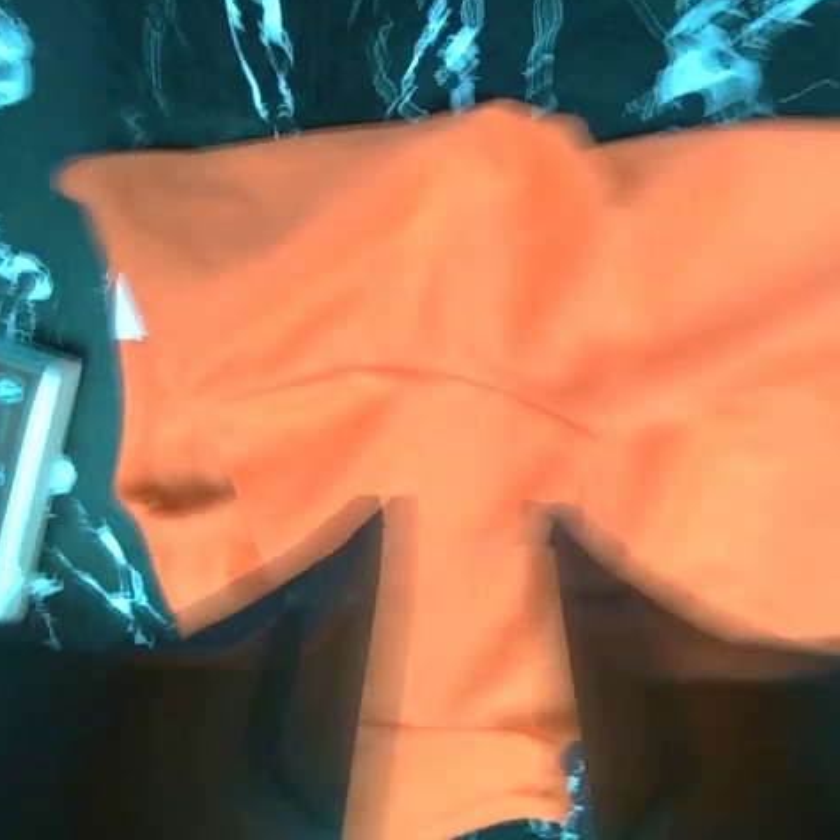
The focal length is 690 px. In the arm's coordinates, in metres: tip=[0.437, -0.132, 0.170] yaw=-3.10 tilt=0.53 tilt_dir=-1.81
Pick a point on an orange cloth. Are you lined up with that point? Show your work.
Orange cloth: at (745, 342)
Spot straight below the gripper: (416, 348)
Error right in the image ≈ 0.132 m
Error up in the image ≈ 0.004 m
Image right, in the arm's axes = (cos(yaw), sin(yaw)) = (cos(-3.10), sin(-3.10)) = (-0.999, -0.042)
Image up, in the arm's axes = (-sin(yaw), cos(yaw)) = (0.042, -0.999)
Move = error right × image right + error up × image up = 0.132 × (-0.999, -0.042) + 0.004 × (0.042, -0.999) = (-0.132, -0.010) m
New position = tip + move = (0.437, -0.132) + (-0.132, -0.010) = (0.305, -0.142) m
Length of the move = √((-0.132)² + (-0.010)²) = 0.132 m
Lined up (within 0.02 m)? 0.132 ≥ 0.02, so no
